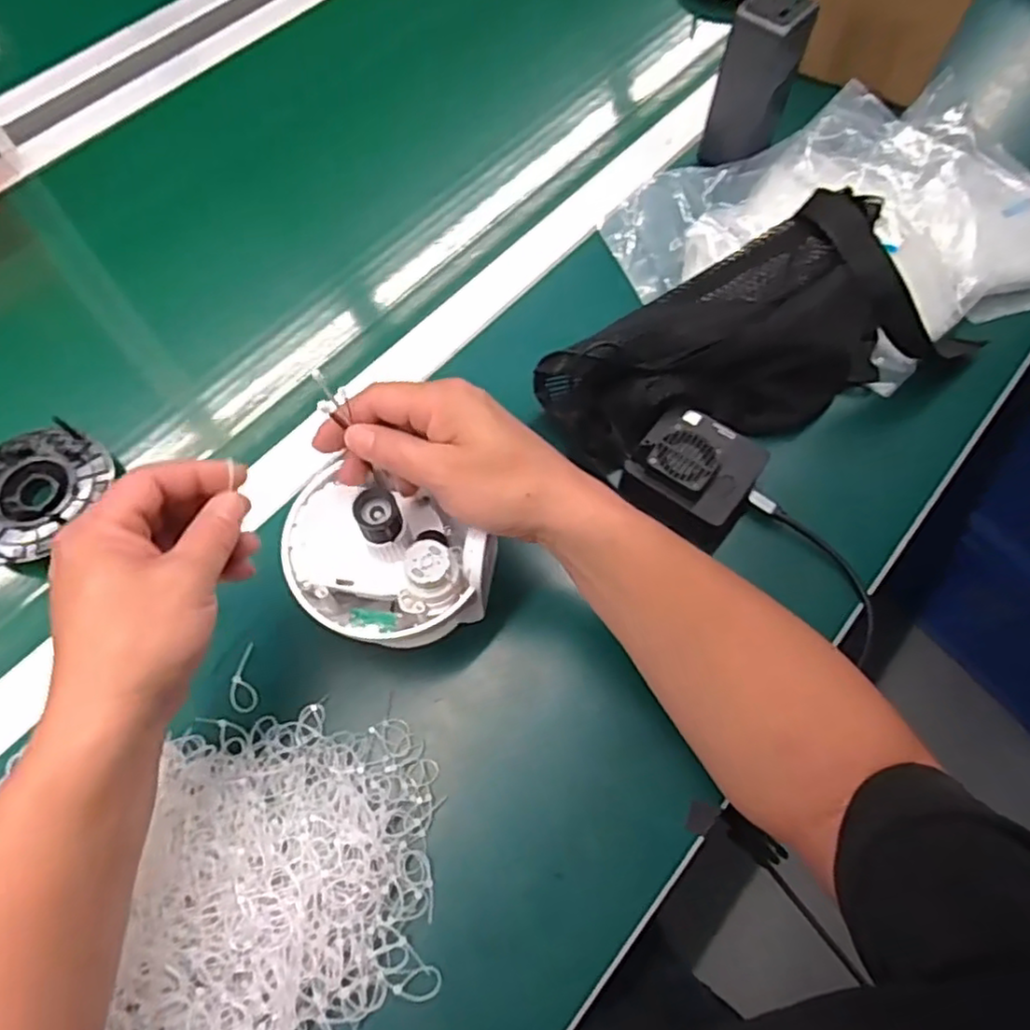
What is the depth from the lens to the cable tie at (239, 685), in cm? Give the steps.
Edge pixels: (247, 645), (254, 711)
True size across the line of sight ≈ 4.2 cm
Size in the image = √((254 − 247)² + (711 − 645)²) = 66 px
Focal length ≈ 670 px
Distance = focal length × true size / size in the image = 670 × 4.2 / 66 = 42.6 cm
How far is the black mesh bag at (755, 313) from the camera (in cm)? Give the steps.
Edge pixels: (575, 452), (893, 261)
True size across the line of sight ≈ 25.8 cm
Size in the image = √((893 − 575)² + (452 − 261)²) = 371 px
Distance = focal length × true size / size in the image = 670 × 25.8 / 371 = 46.6 cm
